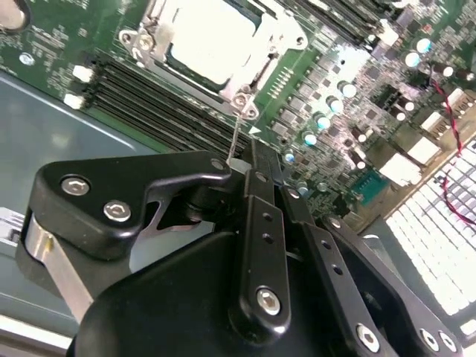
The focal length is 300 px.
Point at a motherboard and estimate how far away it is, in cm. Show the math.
Location: (324, 79)
Edges: (72, 108), (470, 108)
Apparent span = 470 - 72 = 398 px
Physical span ≈ 25.8 cm
Distance from the camera = focal length * physical span / apparent span = 300 * 25.8 / 398 = 19.4 cm
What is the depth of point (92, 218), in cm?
6.7
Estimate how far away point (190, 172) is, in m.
0.101
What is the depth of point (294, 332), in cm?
6.5
